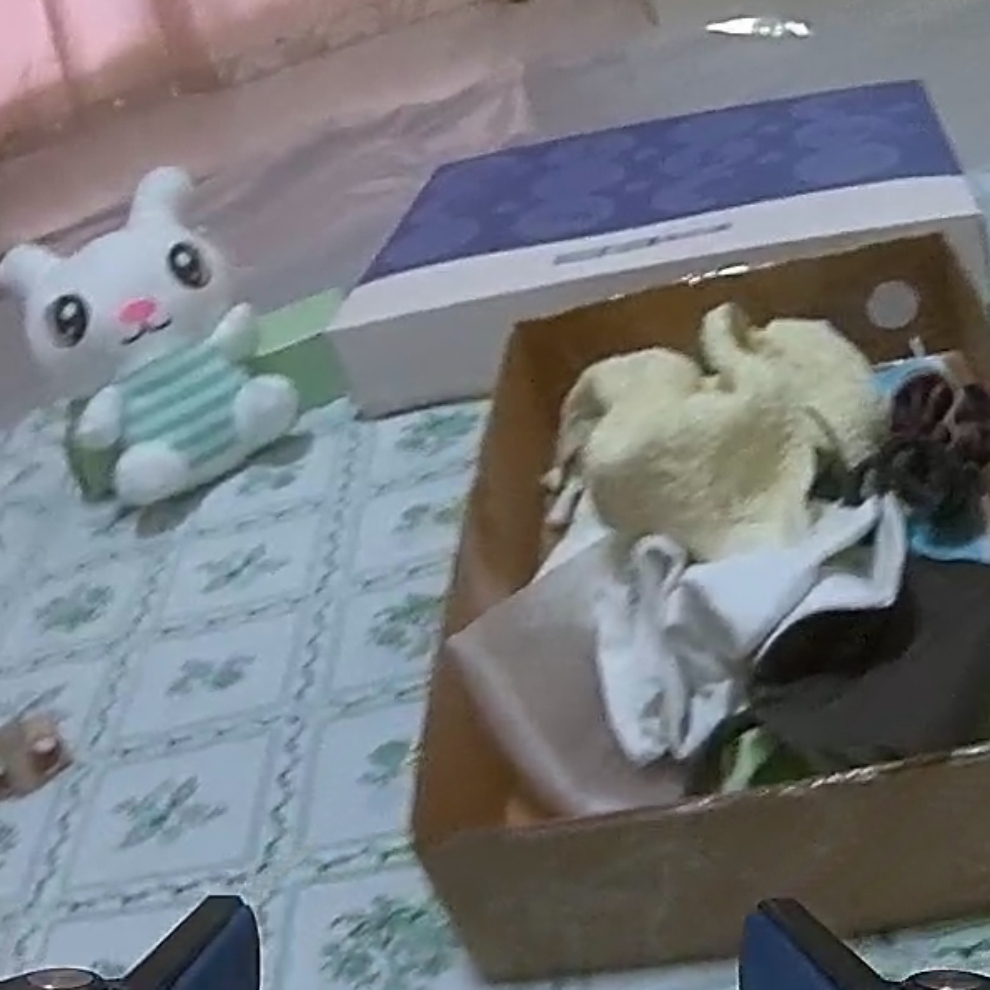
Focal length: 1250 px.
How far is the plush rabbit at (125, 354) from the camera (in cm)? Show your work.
Physical size: about 11.2 cm
Opposite edges: (60, 387), (237, 299)
Apparent size = sqrt((237 - 60)^2 + (387 - 299)^2) = 198 px
Distance = focal length * physical size / apparent size = 1250 * 11.2 / 198 = 70.7 cm
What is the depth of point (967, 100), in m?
0.849
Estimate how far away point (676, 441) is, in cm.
41.2
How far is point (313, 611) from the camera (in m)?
0.558
